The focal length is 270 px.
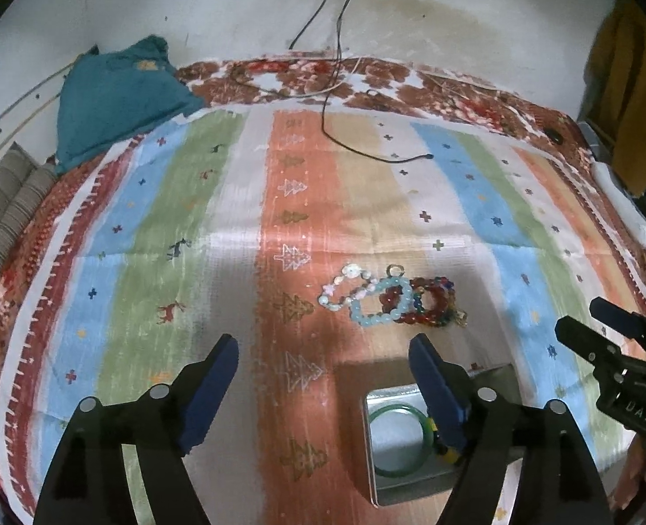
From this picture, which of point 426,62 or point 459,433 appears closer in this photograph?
point 459,433

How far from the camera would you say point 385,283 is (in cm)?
30.7

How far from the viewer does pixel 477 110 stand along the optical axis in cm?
67.6

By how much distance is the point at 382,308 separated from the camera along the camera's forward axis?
287 mm

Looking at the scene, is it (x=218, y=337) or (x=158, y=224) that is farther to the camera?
(x=158, y=224)

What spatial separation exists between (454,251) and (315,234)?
18.7 centimetres

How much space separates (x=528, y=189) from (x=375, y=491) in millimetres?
641

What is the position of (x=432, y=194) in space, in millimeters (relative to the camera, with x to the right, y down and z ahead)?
(178, -111, 410)

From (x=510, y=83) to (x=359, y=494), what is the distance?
1303mm

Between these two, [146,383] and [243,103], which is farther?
[243,103]

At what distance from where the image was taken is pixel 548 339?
266 millimetres

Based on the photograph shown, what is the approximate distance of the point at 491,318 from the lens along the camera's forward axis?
28.4cm

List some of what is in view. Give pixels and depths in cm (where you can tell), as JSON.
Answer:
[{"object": "white power strip", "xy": [625, 207]}, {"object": "green bangle", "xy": [387, 474]}, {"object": "metal tin", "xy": [368, 446], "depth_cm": 15.1}, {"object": "white bracelet", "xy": [341, 288]}, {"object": "grey folded cloth", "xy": [2, 210]}, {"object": "black cable", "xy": [383, 160]}]

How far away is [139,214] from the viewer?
0.342 metres

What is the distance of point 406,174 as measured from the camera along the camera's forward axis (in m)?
0.436

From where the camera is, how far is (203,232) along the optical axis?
0.319 meters

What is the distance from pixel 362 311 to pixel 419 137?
0.445 metres

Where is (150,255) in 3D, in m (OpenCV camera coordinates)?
(-0.219, -0.010, 0.298)
